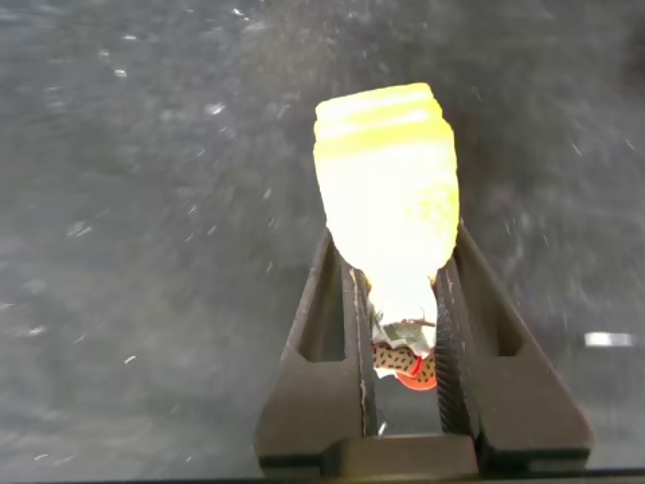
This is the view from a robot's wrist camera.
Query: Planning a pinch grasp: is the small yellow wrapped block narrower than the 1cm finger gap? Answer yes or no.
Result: no
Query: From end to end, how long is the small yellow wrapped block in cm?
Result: 4.9cm
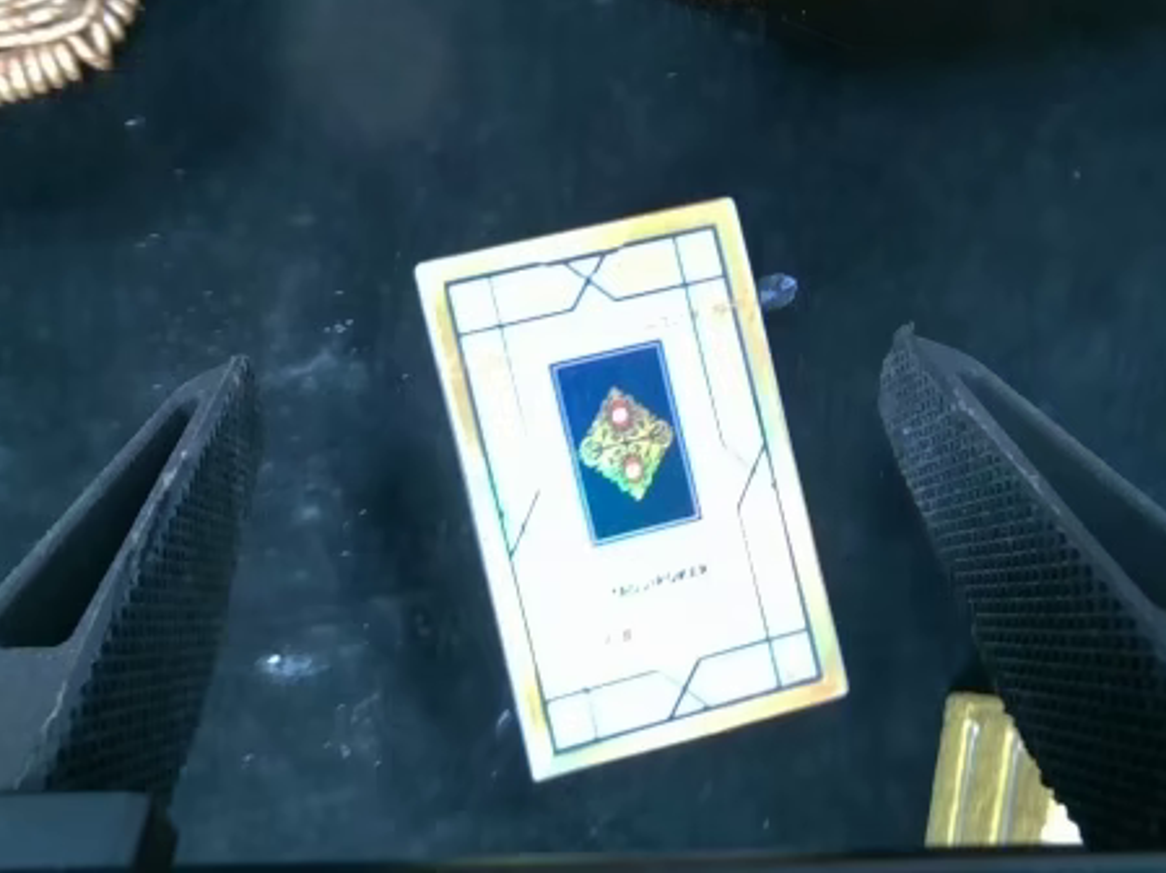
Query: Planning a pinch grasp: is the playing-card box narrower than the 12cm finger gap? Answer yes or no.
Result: yes
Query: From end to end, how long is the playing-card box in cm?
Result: 9.7cm
